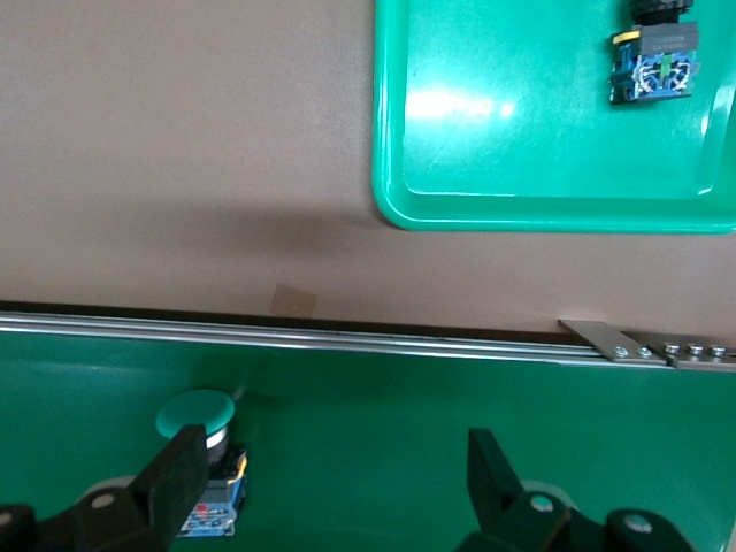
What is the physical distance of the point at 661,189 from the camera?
0.298 metres

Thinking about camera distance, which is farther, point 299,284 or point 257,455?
point 299,284

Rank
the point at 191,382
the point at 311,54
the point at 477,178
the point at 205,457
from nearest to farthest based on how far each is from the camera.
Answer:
the point at 205,457 → the point at 191,382 → the point at 311,54 → the point at 477,178

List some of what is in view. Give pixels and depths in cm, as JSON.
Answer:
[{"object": "green button", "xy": [198, 408], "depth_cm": 24.5}]

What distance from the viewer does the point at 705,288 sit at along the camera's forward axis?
317 millimetres

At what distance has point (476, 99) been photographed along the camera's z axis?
0.924 ft

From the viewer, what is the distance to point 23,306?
30.6 cm

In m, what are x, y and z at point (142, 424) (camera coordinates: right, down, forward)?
(-0.131, 0.084, 0.253)

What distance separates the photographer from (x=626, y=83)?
266mm

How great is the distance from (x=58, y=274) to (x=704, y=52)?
0.448 m

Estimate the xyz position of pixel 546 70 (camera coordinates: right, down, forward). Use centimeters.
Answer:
(11.1, -13.1, 27.9)

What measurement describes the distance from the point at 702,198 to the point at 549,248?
0.350 ft

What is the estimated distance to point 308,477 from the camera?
0.264 m

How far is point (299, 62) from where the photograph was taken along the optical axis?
0.273m

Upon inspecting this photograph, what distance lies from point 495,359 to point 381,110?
158 millimetres

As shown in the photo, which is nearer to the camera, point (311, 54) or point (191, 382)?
point (191, 382)

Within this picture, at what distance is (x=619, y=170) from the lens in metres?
0.295

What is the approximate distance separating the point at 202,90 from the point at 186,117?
0.066 ft
